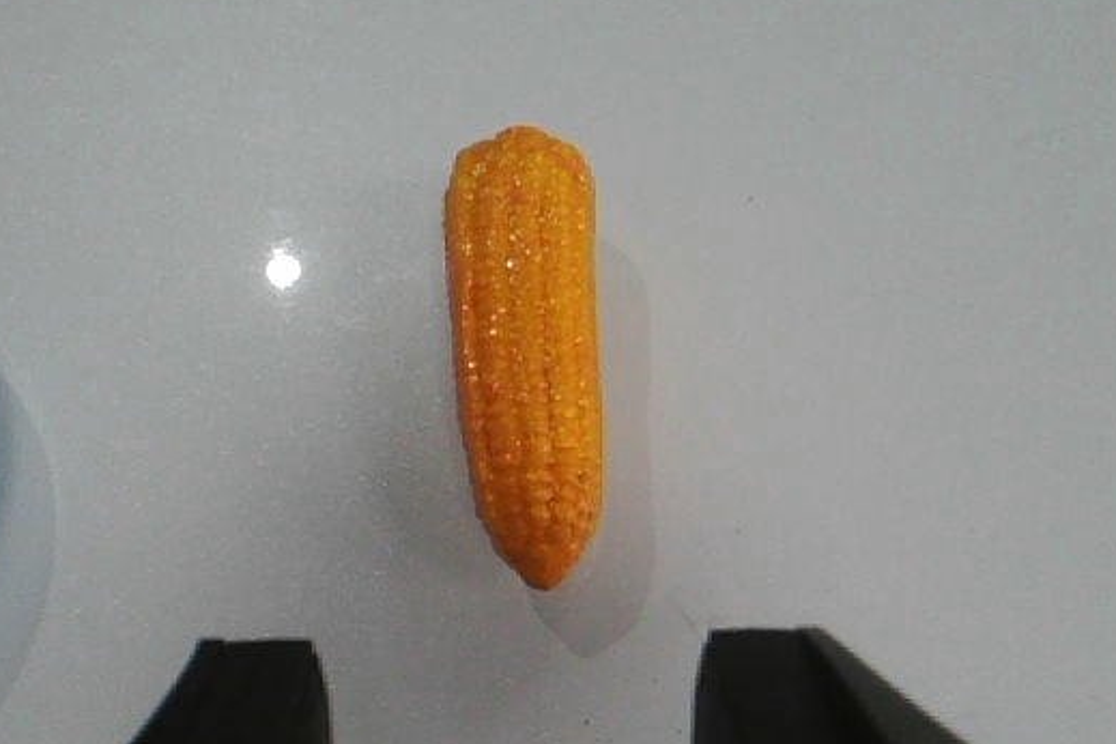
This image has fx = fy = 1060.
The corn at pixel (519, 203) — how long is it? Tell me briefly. Approximately 134 mm.
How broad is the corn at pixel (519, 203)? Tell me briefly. Maybe 40 mm.
